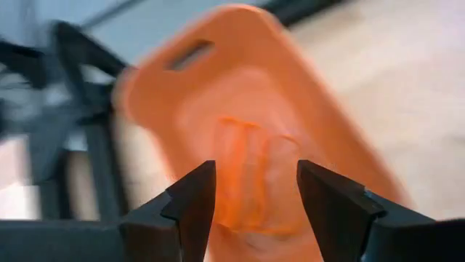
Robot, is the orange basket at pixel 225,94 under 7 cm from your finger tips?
nope
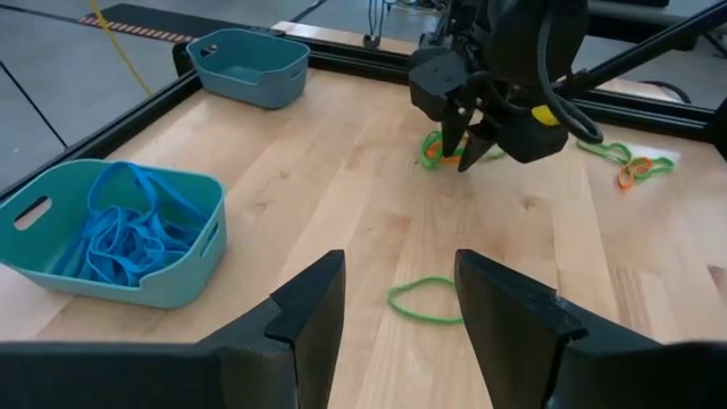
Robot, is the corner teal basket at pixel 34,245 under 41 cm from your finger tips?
yep
